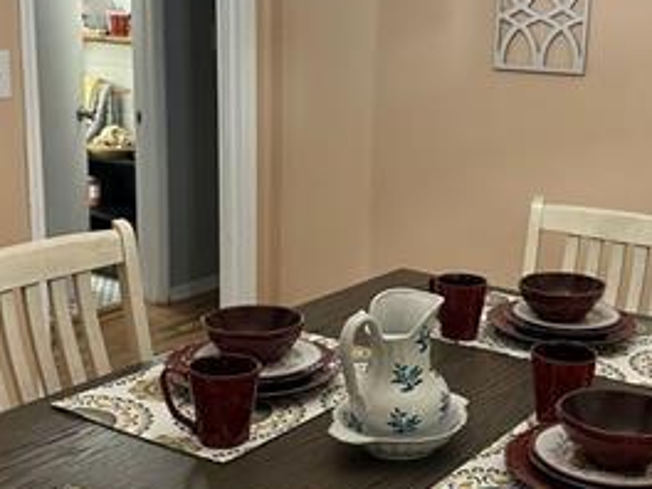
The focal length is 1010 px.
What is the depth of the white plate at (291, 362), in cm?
154.7
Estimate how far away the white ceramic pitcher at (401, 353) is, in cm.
129.3
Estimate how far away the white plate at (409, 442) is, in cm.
130.3
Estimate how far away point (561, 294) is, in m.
1.819
